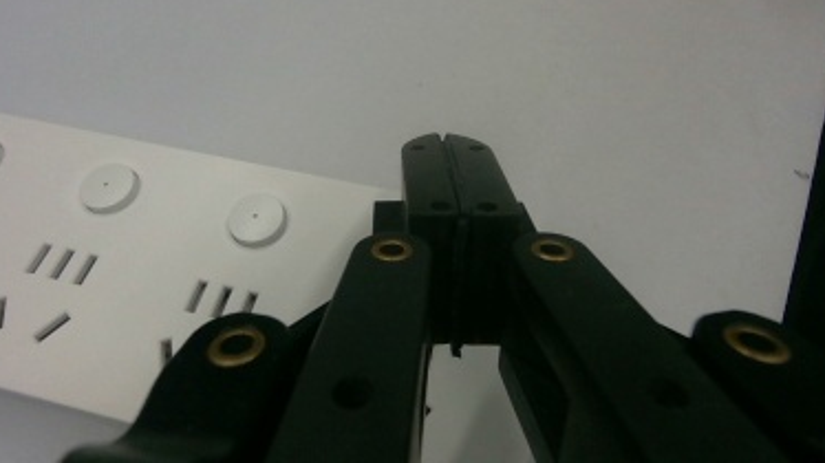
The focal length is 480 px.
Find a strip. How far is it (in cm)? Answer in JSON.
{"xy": [106, 265], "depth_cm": 11.5}
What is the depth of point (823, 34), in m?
0.204
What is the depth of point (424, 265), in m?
0.072
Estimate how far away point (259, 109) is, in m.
0.181
